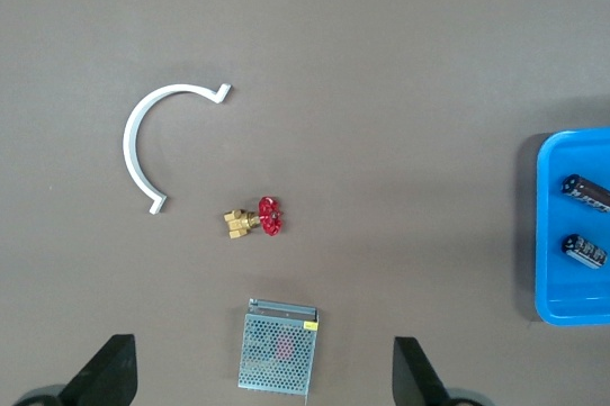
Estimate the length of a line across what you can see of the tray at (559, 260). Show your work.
True size ≈ 26.5 cm
Edges: (590, 128), (590, 324)
Size in pixels = 324 − 128 = 196 px
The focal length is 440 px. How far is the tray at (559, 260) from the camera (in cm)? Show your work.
Depth = focal length × true size ÷ size in pixels = 440 × 26.5 ÷ 196 = 59.5 cm
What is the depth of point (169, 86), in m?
0.577
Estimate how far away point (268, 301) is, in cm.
62.2
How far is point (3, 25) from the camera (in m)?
0.576
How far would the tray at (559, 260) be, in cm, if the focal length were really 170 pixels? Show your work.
Depth = focal length × true size ÷ size in pixels = 170 × 26.5 ÷ 196 = 23.0 cm
